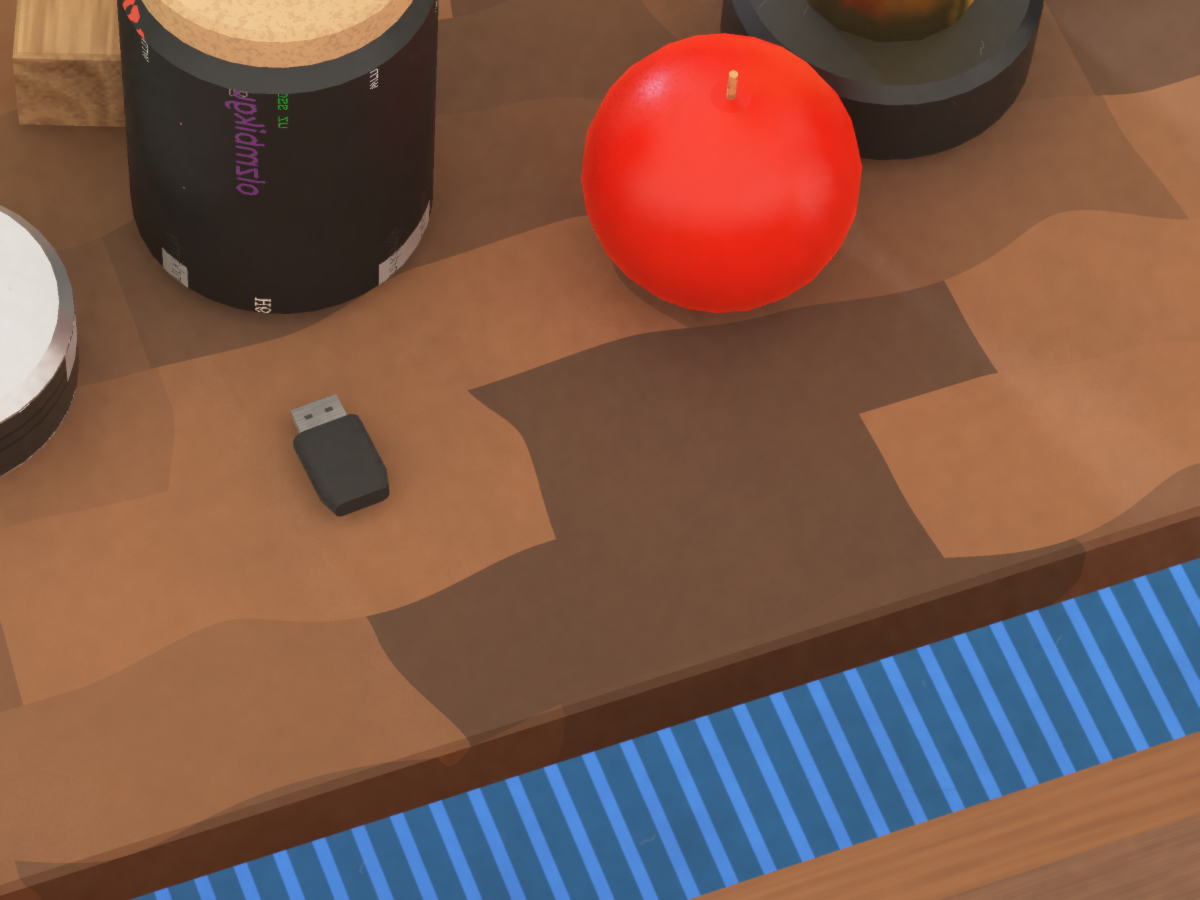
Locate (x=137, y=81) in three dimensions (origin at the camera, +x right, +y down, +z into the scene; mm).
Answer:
(-126, -100, 1209)

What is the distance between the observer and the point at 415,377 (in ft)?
4.148

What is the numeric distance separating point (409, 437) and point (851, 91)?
0.539ft

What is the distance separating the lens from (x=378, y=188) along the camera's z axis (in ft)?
4.045

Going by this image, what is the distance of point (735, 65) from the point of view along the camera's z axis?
4.066ft

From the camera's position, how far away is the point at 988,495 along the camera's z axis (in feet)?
4.110

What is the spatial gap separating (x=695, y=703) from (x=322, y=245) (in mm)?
164

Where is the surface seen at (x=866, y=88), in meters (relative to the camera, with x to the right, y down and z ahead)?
(0.077, -0.104, 1.285)

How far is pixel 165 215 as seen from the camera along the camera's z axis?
124.8 cm

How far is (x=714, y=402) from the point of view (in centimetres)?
126.5

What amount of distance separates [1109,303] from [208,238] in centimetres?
26.2

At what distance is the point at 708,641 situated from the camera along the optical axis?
1223 millimetres

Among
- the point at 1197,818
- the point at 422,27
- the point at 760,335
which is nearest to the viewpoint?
the point at 1197,818

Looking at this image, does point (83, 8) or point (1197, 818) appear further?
point (83, 8)

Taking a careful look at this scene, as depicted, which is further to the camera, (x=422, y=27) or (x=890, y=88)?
(x=890, y=88)

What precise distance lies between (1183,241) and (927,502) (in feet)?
0.397

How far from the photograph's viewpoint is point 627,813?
2.188 metres
